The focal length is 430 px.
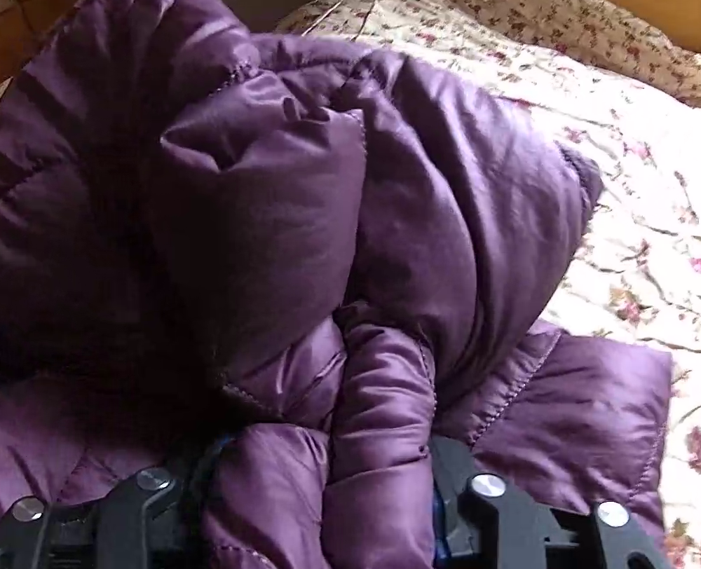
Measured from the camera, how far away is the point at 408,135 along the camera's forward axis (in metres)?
0.099

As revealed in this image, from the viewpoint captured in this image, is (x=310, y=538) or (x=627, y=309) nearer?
(x=310, y=538)

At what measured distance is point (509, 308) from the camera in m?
0.106

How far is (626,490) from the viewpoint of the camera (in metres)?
0.083

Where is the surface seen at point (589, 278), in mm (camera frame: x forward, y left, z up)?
(189, -116, 4)

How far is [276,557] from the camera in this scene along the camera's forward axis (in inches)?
2.32

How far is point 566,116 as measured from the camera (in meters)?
0.296

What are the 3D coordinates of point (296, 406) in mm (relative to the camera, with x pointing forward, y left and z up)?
(89, 11, -26)

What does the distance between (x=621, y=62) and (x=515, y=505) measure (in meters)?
0.980

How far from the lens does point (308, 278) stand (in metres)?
0.087

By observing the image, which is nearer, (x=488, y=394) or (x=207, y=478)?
(x=207, y=478)

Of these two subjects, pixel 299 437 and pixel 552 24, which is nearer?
pixel 299 437

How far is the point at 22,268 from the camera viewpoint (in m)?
0.099

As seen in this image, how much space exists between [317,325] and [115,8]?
0.109 m

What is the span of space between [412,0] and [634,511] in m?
0.779

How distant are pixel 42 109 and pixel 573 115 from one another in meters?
0.347

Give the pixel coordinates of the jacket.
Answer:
(248,194)

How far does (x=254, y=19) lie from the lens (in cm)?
152.0
